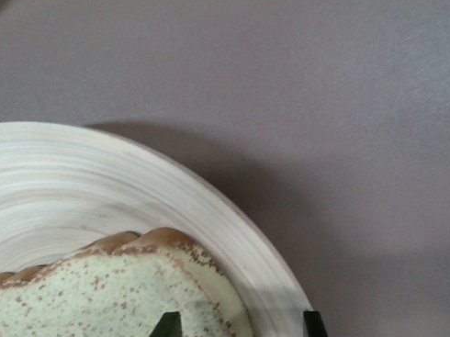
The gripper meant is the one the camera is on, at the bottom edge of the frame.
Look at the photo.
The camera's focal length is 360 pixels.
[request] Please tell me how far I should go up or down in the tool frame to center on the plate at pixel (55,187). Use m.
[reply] up: 0.063 m
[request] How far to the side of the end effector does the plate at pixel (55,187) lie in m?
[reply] left: 0.096 m
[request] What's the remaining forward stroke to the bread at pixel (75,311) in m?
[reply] about 0.019 m
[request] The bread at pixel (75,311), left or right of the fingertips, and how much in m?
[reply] left: 0.086 m
